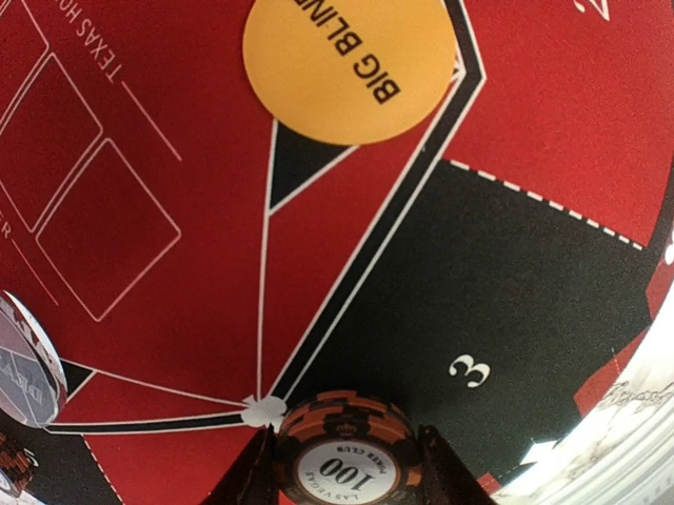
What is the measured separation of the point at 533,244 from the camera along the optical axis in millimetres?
87

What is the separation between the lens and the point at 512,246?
8.7cm

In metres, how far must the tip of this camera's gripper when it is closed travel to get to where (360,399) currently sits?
0.02

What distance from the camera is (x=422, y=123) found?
7.8 centimetres

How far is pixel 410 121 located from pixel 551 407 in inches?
4.23

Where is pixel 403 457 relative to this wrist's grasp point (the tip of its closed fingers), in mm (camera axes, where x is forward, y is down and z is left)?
(-13, -3, -14)

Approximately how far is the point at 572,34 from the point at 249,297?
0.11 m

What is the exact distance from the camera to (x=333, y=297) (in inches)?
3.57

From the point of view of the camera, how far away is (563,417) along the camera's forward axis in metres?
0.11

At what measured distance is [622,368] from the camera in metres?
0.10

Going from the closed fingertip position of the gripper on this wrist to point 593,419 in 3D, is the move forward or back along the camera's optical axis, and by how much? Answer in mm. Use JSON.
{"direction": "forward", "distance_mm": 19}

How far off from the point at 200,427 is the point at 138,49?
11.6 centimetres

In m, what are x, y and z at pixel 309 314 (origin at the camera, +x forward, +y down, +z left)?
(0.092, 0.014, 0.009)

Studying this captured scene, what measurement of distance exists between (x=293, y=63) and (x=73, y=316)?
10.1cm

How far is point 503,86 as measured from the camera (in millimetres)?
75

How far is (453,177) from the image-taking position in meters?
0.08

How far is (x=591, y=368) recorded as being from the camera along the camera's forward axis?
101mm

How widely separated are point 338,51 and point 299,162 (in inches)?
1.08

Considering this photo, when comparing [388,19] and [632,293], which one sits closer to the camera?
[388,19]

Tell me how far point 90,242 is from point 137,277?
0.02 meters

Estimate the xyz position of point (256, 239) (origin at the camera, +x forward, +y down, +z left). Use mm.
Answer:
(86, -5, 22)

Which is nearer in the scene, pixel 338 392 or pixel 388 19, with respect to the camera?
pixel 388 19

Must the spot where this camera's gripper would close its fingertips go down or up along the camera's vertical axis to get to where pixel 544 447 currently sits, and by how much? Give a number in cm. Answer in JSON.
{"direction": "down", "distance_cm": 2.2}

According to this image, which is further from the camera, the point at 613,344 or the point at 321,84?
the point at 613,344

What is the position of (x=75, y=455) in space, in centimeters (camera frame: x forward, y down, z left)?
(11.4, 9.0, 12.3)
